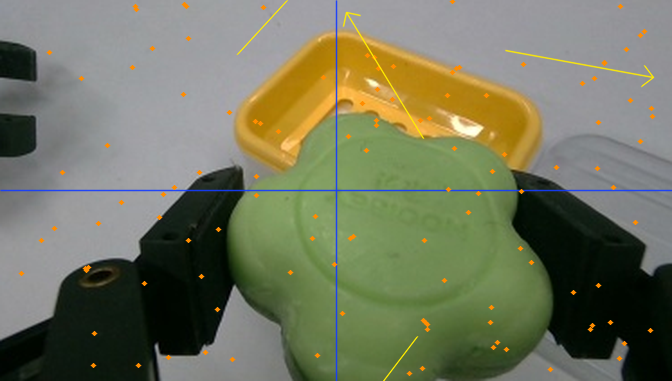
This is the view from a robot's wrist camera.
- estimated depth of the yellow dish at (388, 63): 20.9 centimetres.
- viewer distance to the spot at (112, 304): 5.8 centimetres.
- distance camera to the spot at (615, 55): 23.4 centimetres.
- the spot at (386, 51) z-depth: 20.5 centimetres.
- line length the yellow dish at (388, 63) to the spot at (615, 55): 14.4 centimetres.
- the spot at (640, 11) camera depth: 25.1 centimetres.
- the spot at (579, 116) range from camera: 21.3 centimetres.
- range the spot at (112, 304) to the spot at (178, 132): 19.8 centimetres.
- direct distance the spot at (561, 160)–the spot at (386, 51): 10.6 centimetres.
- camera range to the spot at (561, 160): 19.9 centimetres.
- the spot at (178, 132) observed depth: 23.9 centimetres.
